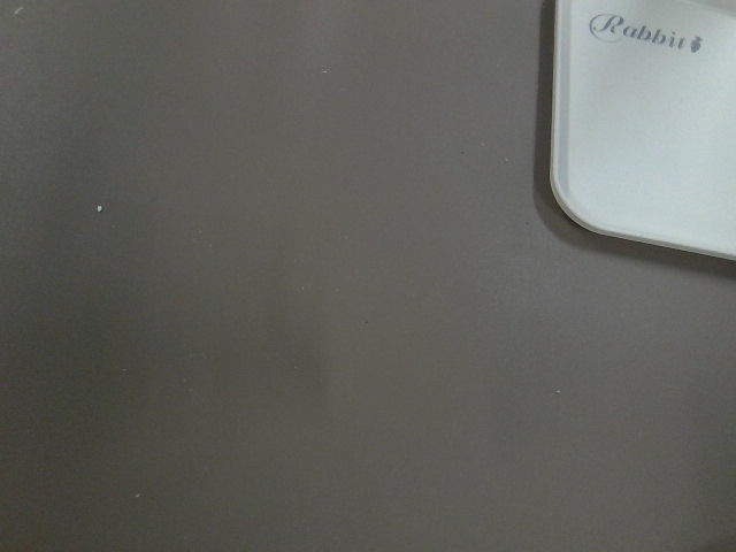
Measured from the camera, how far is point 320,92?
0.335m

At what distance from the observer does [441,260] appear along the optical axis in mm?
307

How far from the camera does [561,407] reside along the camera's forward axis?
28.7 cm

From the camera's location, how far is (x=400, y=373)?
282mm

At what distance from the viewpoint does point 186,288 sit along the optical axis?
283 millimetres

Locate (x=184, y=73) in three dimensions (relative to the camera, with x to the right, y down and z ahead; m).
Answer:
(-0.113, -0.126, 0.327)

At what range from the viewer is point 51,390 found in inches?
10.13

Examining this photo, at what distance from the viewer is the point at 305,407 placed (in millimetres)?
270

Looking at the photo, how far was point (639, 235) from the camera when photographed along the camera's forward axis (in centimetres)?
32.1

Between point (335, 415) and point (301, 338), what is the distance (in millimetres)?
43

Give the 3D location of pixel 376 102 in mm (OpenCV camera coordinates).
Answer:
(5, -111, 338)

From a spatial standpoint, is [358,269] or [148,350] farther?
[358,269]

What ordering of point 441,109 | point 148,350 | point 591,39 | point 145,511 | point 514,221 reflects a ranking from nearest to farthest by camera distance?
point 145,511 < point 148,350 < point 514,221 < point 441,109 < point 591,39

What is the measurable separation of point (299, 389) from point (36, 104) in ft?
0.736

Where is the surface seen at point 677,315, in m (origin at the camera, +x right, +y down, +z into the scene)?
(0.183, 0.022, 0.315)

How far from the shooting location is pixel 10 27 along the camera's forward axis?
32.2cm

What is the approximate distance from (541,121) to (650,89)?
0.091 m

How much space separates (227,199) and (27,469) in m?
0.164

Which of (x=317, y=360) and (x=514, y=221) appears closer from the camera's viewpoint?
(x=317, y=360)

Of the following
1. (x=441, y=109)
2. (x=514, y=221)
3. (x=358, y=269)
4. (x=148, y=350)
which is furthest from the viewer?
(x=441, y=109)

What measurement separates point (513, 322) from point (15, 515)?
26.1cm

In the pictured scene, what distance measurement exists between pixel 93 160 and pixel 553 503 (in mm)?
308

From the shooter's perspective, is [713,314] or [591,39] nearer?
[713,314]
